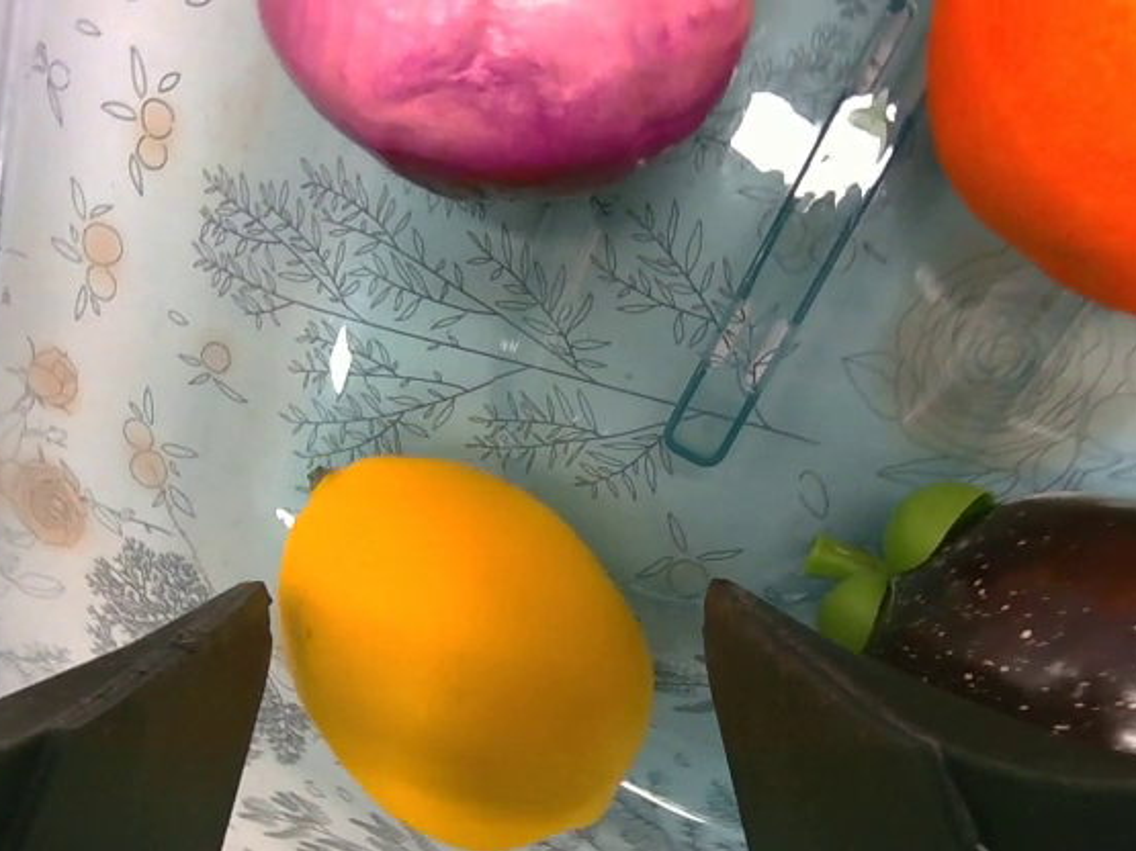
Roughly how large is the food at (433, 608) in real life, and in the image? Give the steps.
Physical span ≈ 8.3 cm
Edges: (338, 471), (582, 825)
Span in pixels = sqrt((582 - 338)^2 + (825 - 471)^2) = 430 px
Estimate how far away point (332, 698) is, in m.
0.15
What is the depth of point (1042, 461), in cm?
15.5
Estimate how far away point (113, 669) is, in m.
0.10
